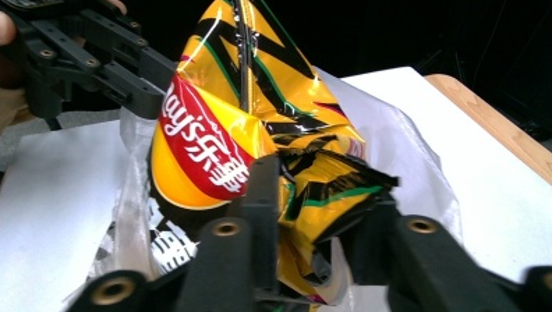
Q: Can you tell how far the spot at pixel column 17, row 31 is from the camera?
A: 17.0 centimetres, roughly.
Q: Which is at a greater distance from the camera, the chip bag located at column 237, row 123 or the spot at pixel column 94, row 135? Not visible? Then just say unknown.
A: The more distant is the spot at pixel column 94, row 135.
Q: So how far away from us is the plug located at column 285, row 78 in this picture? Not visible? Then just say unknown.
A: unknown
